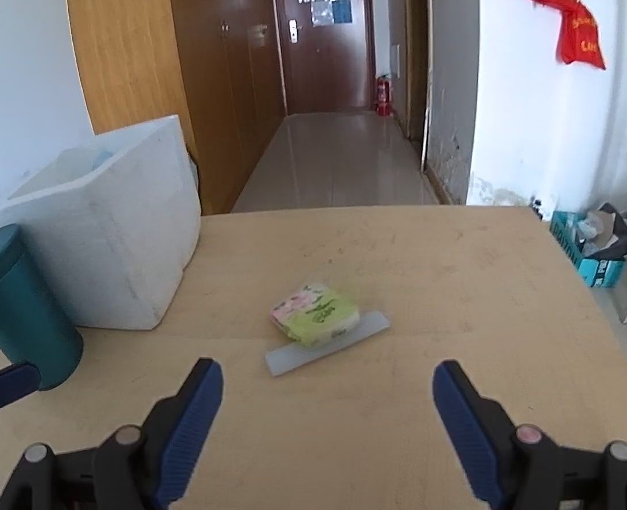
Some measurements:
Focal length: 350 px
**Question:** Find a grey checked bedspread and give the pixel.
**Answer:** Grey checked bedspread not visible.

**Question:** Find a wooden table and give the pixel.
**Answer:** (441, 282)

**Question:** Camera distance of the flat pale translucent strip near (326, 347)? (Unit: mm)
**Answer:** 283 millimetres.

